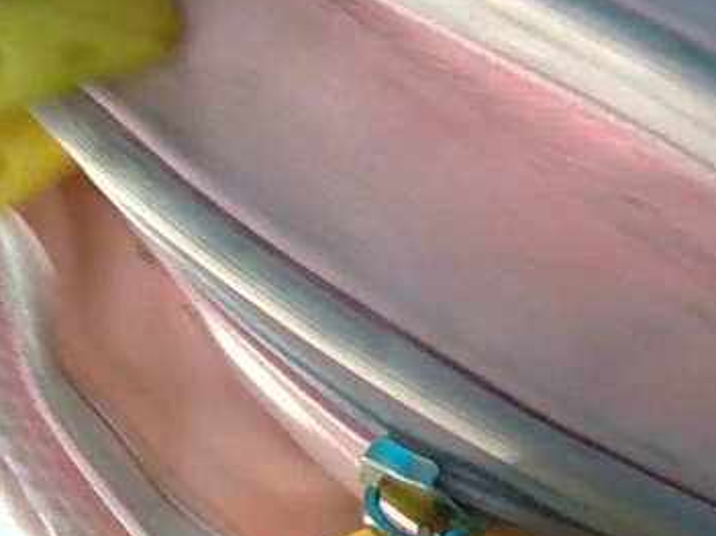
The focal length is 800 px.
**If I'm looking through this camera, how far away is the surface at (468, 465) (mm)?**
76

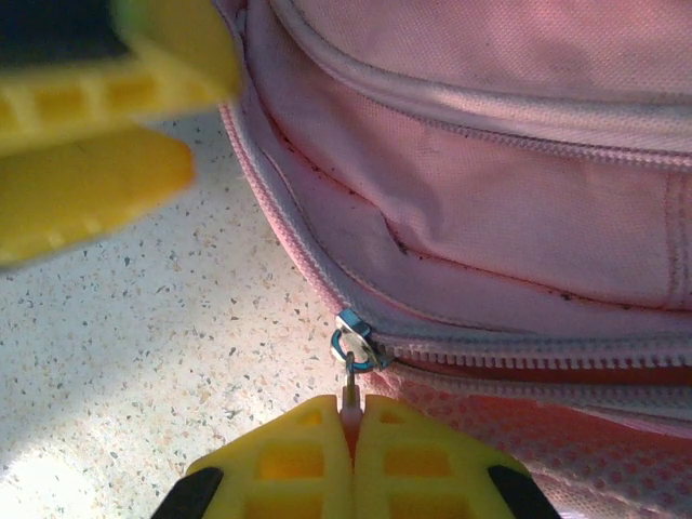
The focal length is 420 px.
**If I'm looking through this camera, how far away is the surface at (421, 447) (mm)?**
71

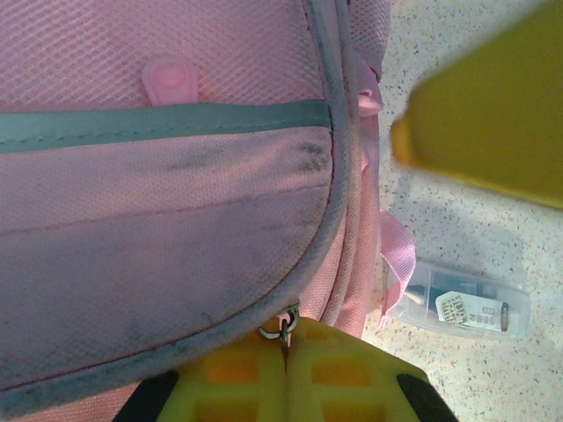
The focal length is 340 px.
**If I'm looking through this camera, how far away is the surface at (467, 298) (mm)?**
249

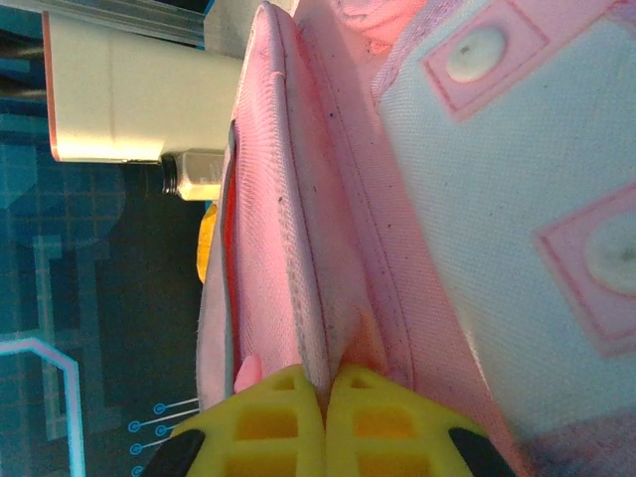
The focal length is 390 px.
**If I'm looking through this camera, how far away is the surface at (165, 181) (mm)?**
407

